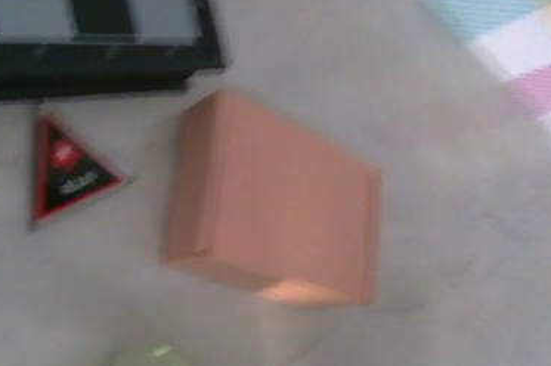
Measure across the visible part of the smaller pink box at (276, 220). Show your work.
Actual size: about 11.4 cm
Edge pixels: (266, 296), (291, 123)
Size in the image = sqrt((291 - 266)^2 + (296 - 123)^2) = 175 px
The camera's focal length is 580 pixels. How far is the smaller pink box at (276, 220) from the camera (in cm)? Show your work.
Depth = focal length * actual size / size in the image = 580 * 11.4 / 175 = 37.8 cm
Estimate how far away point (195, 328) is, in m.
0.361
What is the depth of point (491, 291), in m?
0.598
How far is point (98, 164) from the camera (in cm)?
32.7
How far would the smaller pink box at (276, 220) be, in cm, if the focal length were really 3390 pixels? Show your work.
Depth = focal length * actual size / size in the image = 3390 * 11.4 / 175 = 220.8 cm
